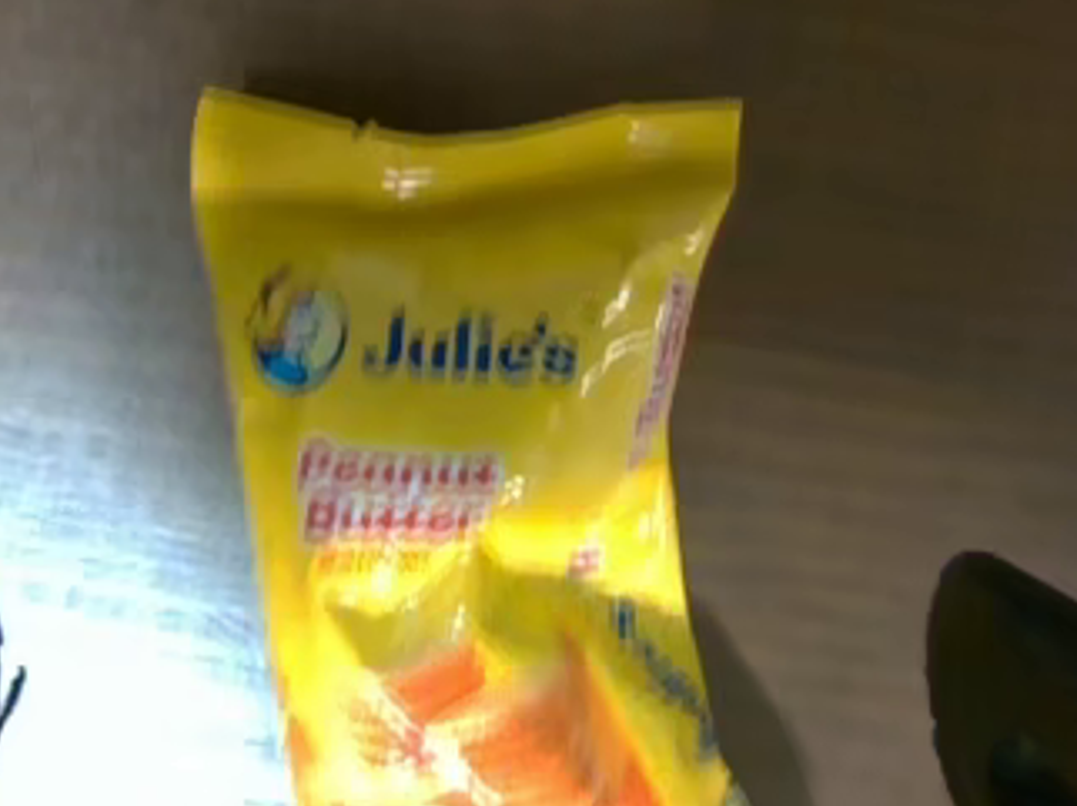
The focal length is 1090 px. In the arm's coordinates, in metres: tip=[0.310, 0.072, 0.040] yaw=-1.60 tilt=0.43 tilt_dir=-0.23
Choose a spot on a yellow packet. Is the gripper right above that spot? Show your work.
Yellow packet: at (453, 272)
Spot straight below the gripper: (426, 552)
Error right in the image ~ 0.003 m
Error up in the image ~ 0.032 m
Image right, in the arm's axes = (cos(yaw), sin(yaw)) = (cos(-1.60), sin(-1.60)) = (-0.029, -1.000)
Image up, in the arm's axes = (-sin(yaw), cos(yaw)) = (1.000, -0.029)
Move = error right * image right + error up * image up = 0.003 * (-0.029, -1.000) + 0.032 * (1.000, -0.029) = (0.032, -0.004) m
Goal = tip + move = (0.310, 0.072) + (0.032, -0.004) = (0.342, 0.068) m
Distance to move = sqrt(0.032**2 + (-0.004)**2) = 0.032 m
Lined up (within 0.02 m)? 0.032 >= 0.02, so no
